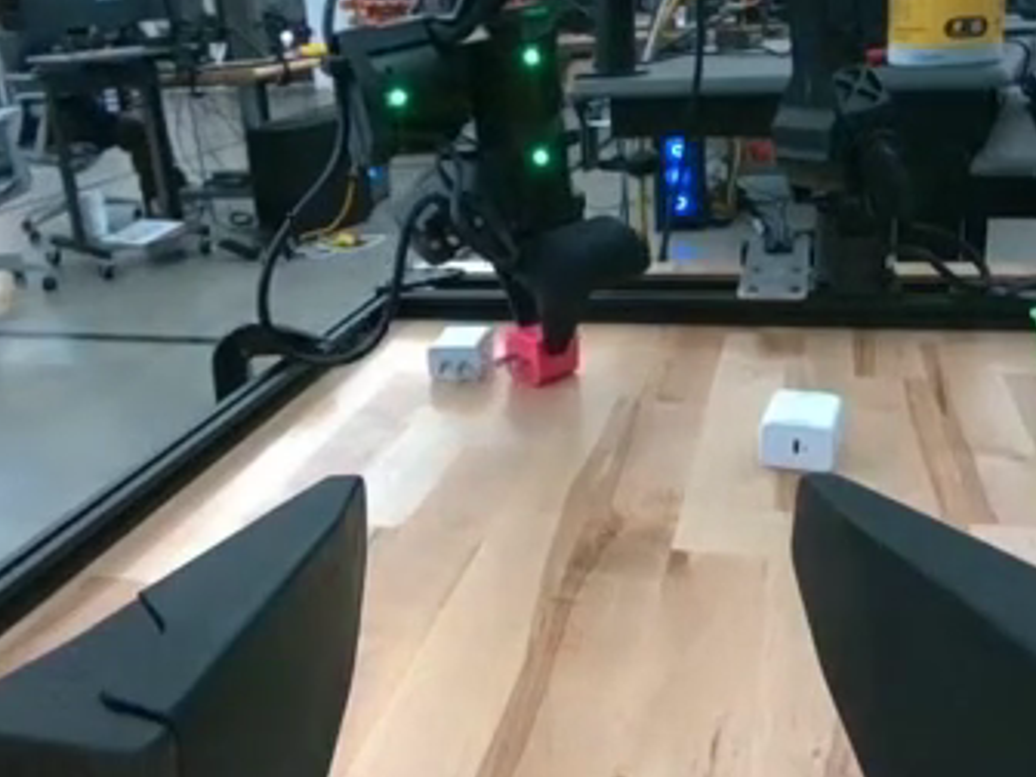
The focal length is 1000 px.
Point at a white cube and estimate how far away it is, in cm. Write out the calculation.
Location: (806, 414)
Endpoints: (763, 430), (840, 430)
Apparent span = 840 - 763 = 77 px
Real span ≈ 3.8 cm
Distance = focal length × real span / apparent span = 1000 × 3.8 / 77 = 49.4 cm
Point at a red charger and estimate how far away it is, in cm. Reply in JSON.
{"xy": [538, 368], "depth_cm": 67.0}
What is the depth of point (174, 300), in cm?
402.3
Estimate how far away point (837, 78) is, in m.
0.671
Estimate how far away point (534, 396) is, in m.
0.651
